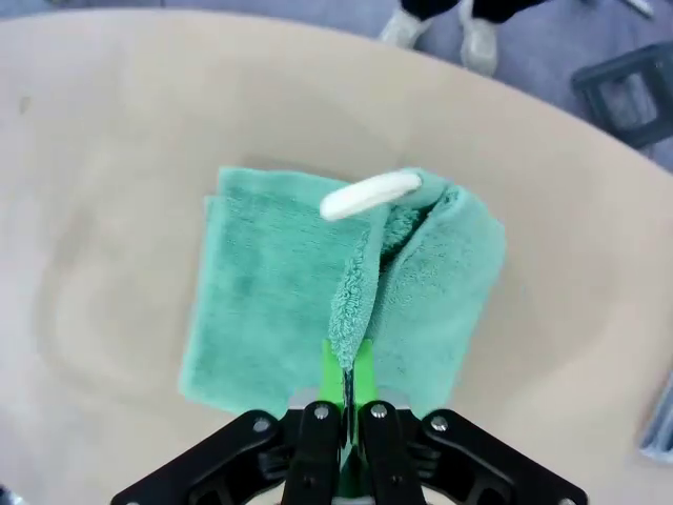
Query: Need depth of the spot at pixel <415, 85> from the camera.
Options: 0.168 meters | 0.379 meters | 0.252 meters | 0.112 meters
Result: 0.252 meters
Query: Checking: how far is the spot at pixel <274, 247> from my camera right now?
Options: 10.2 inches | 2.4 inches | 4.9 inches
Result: 10.2 inches
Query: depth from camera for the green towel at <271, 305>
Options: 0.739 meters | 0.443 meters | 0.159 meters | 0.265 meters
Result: 0.265 meters
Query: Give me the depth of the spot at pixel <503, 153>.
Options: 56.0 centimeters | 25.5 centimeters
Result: 25.5 centimeters
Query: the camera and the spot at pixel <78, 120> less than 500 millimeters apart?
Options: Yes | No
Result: Yes
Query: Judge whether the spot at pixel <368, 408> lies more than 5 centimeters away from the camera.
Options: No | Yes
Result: Yes
